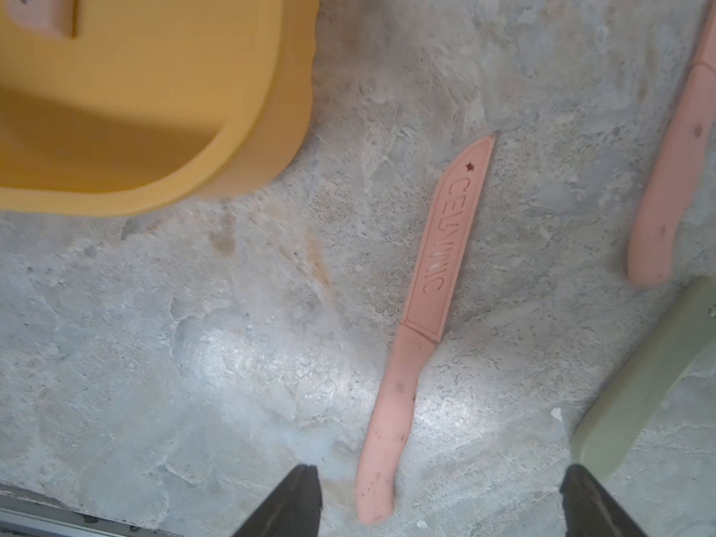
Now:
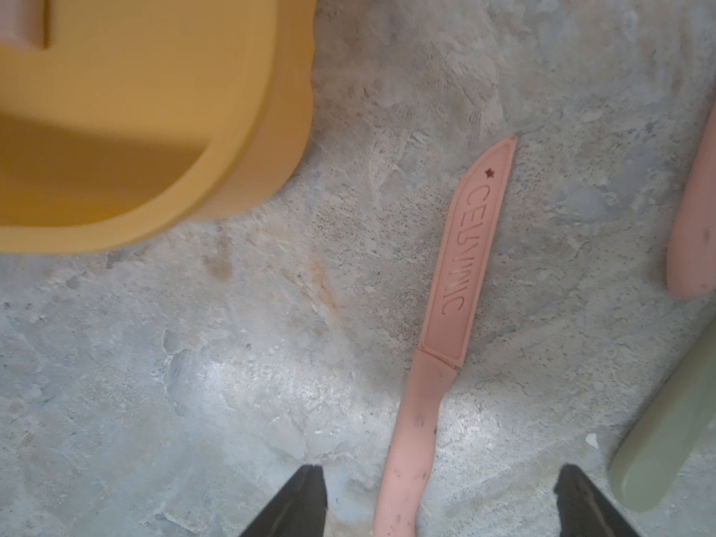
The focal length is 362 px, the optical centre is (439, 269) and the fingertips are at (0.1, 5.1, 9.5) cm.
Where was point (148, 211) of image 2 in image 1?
[167, 184]
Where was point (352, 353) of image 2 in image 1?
[341, 326]
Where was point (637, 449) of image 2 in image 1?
[595, 422]
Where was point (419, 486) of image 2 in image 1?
[398, 448]
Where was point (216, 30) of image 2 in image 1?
[228, 28]
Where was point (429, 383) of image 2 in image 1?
[410, 355]
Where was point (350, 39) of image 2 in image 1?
[348, 40]
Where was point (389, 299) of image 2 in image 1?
[377, 278]
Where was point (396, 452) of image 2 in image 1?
[378, 416]
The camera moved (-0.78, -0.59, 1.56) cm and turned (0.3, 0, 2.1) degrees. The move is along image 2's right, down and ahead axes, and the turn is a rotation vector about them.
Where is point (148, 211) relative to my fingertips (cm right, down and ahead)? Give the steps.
Same point in image 1: (167, 184)
Lens distortion: small
Corrected for the turn = (167, 184) rotated by (-0.3, 0, -2.1) degrees = (164, 196)
Shift in x = 164 - 148 = 16 px
Pixels from centre = 164 - 439 = -275 px
Depth = (focal length * move right - pixels from centre * move ahead) / shift = (362 * (-0.78) - (-275) * 1.56) / 16 = (-282.36 - (-429)) / 16 = 146.64 / 16 = 9.2 cm
Right of the camera = (x - centre x) * depth / focal length = (148 - 439) * 9.2 / 362 = -7.4 cm
Down from the camera = (y - centre y) * depth / focal length = (211 - 269) * 9.2 / 362 = -1.5 cm
From the fingertips = (right, down, depth) - fingertips = (-7.4, -1.5, 9.2) - (0.1, 5.1, 9.5) = (-7.5, -6.6, -0.3) cm
If I closed now, would that point be between the fingertips? no
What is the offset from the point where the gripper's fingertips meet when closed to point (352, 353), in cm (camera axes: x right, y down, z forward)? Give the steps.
Same point in image 1: (341, 326)
Lens distortion: small
Corrected for the turn = (341, 326) rotated by (-0.3, 0, -2.1) degrees = (343, 332)
Shift in y = 332 - 353 = -21 px
Pixels from centre = 332 - 269 = 63 px
Depth = (focal length * move down - pixels from centre * move ahead) / shift = (362 * (-0.59) - 63 * 1.56) / (-21) = (-213.58 - 98.28) / (-21) = -311.86 / (-21) = 14.9 cm
Right of the camera ~ -3.6 cm
Down from the camera ~ 3.2 cm
From the fingertips = (right, down, depth) - fingertips = (-3.6, 3.2, 14.9) - (0.1, 5.1, 9.5) = (-3.7, -1.9, 5.4) cm
If I closed now, would that point be between the fingertips? no
